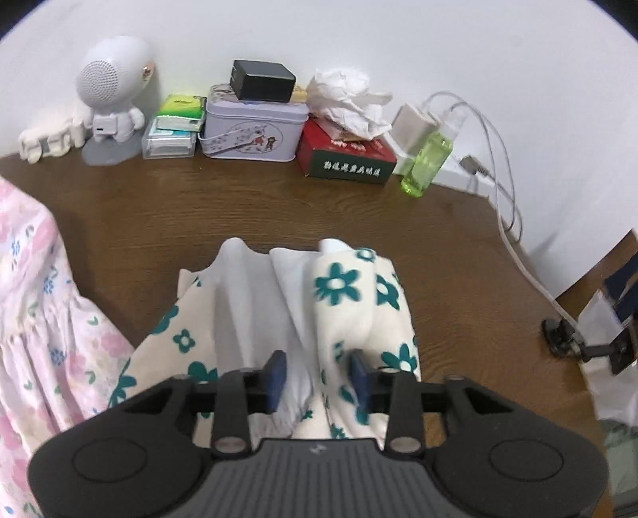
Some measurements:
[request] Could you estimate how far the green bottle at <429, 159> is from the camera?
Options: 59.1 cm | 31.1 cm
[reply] 31.1 cm
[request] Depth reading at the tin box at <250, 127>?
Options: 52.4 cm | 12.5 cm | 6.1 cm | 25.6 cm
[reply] 25.6 cm
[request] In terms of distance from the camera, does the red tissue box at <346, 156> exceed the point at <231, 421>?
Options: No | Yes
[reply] Yes
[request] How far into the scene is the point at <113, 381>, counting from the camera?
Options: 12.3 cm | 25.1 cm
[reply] 12.3 cm
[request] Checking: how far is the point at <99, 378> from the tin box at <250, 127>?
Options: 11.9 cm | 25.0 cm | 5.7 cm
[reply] 25.0 cm
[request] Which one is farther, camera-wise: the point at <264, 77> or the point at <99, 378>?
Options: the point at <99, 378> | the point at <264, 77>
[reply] the point at <264, 77>
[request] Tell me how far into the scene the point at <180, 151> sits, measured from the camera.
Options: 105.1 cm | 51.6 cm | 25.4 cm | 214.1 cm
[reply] 25.4 cm
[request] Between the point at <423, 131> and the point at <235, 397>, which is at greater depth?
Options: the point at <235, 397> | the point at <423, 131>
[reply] the point at <423, 131>
